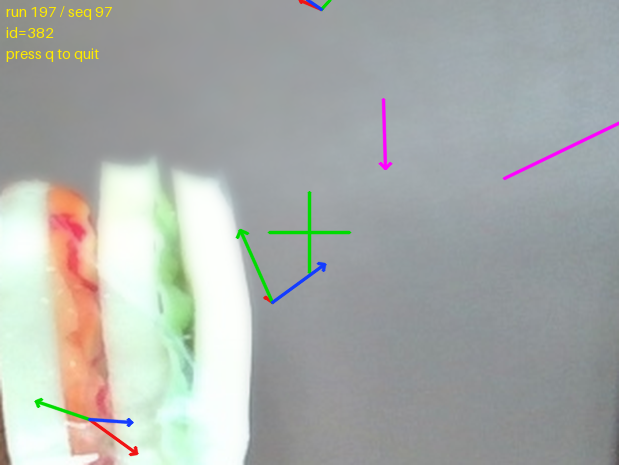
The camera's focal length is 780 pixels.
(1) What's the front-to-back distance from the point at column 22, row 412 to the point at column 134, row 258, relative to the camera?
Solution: 2.2 cm
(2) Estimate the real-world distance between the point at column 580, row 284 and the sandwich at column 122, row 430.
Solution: 34.1 cm
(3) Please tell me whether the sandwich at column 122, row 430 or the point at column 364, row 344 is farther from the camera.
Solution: the point at column 364, row 344
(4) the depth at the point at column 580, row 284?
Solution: 42.2 cm
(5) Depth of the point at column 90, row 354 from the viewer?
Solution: 13.3 cm
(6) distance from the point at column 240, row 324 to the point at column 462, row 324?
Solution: 28.3 cm
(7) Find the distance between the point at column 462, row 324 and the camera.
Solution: 41.2 cm
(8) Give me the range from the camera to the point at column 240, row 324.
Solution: 14.6 cm
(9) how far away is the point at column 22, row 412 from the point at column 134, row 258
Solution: 3.7 cm
